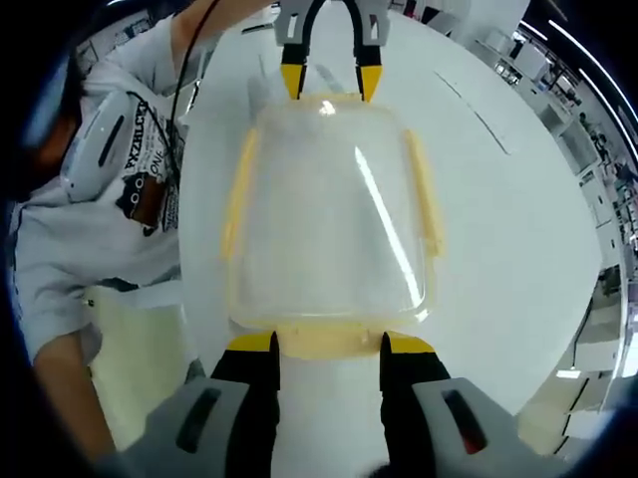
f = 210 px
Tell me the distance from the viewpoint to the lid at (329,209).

214 mm

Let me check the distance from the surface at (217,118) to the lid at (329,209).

255 mm

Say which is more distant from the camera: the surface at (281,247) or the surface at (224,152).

The surface at (224,152)

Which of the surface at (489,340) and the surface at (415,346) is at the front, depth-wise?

The surface at (415,346)

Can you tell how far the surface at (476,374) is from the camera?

170 mm

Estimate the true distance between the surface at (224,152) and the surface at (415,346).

295 mm

